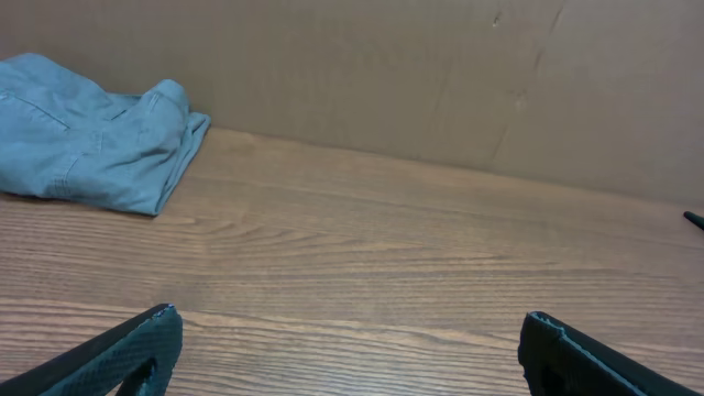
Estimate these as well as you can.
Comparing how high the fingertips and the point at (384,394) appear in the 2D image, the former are higher.
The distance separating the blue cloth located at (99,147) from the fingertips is 39.6 centimetres.
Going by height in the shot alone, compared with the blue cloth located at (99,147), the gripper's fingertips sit lower.
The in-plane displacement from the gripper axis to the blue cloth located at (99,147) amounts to 26.8 centimetres to the left and 4.4 centimetres down.
